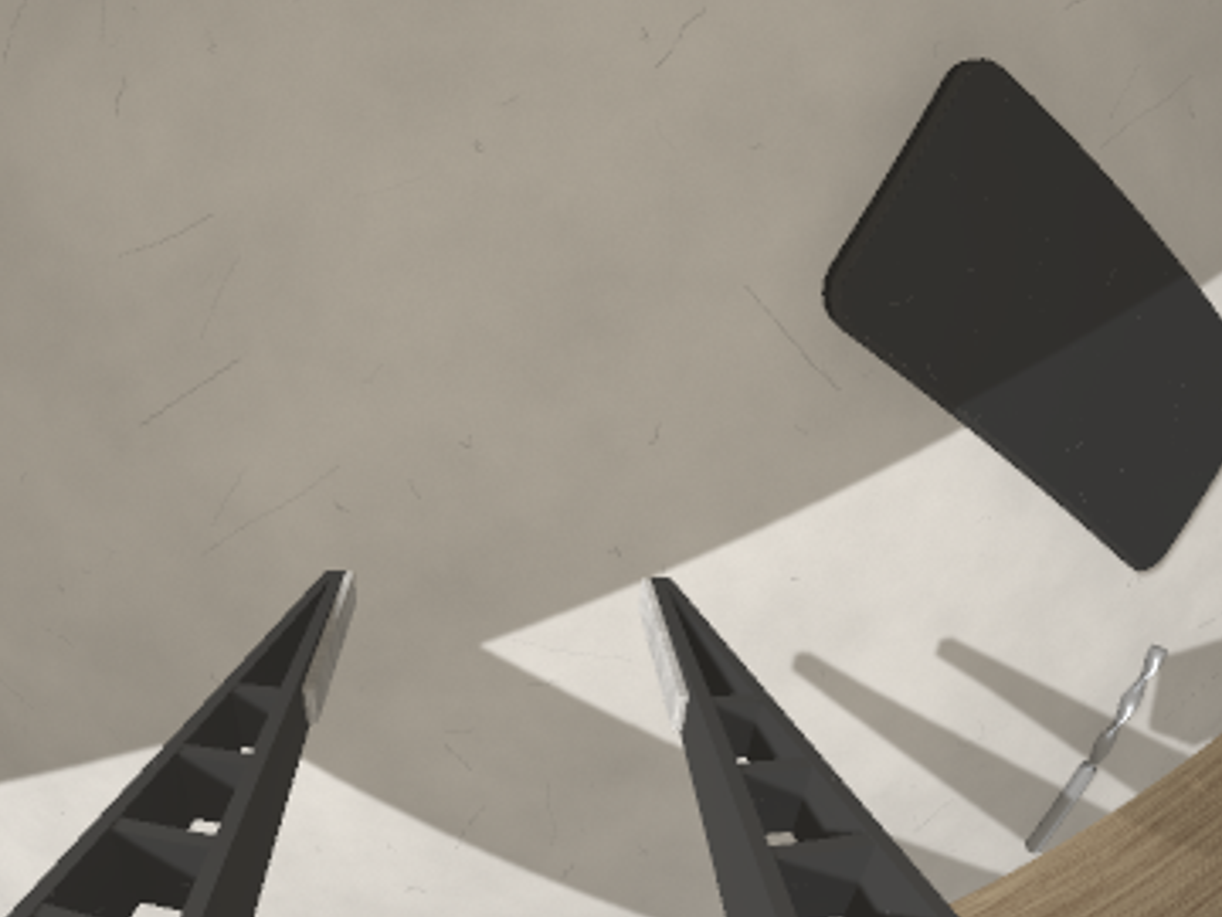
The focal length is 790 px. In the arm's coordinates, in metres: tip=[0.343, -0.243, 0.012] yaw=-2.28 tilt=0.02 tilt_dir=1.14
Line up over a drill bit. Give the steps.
Drill bit: pixel (1098, 748)
Going straight down, the gripper lands at: (506, 417)
Gap right in the picture ≈ 0.216 m
Gap up in the picture ≈ -0.123 m
Picture right, in the arm's axes = (cos(yaw), sin(yaw)) = (cos(-2.28), sin(-2.28)) = (-0.651, -0.759)
Picture up, in the arm's axes = (-sin(yaw), cos(yaw)) = (0.759, -0.651)
Move = gap right × picture right + gap up × picture up = 0.216 × (-0.651, -0.759) + (-0.123) × (0.759, -0.651) = (-0.234, -0.084) m
New position = tip + move = (0.343, -0.243) + (-0.234, -0.084) = (0.109, -0.327) m
Distance to move = √((-0.234)² + (-0.084)²) = 0.249 m
Lined up before the move (within 0.02 m)? 0.249 ≥ 0.02, so no
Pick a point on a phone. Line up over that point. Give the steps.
Phone: pixel (1043, 314)
Going straight down, the gripper lands at: (506, 417)
Gap right in the picture ≈ 0.131 m
Gap up in the picture ≈ 0.031 m
Picture right, in the arm's axes = (cos(yaw), sin(yaw)) = (cos(-2.28), sin(-2.28)) = (-0.651, -0.759)
Picture up, in the arm's axes = (-sin(yaw), cos(yaw)) = (0.759, -0.651)
Move = gap right × picture right + gap up × picture up = 0.131 × (-0.651, -0.759) + 0.031 × (0.759, -0.651) = (-0.062, -0.120) m
New position = tip + move = (0.343, -0.243) + (-0.062, -0.120) = (0.281, -0.363) m
Distance to move = √((-0.062)² + (-0.120)²) = 0.135 m
Lined up before the move (within 0.02 m)? 0.135 ≥ 0.02, so no
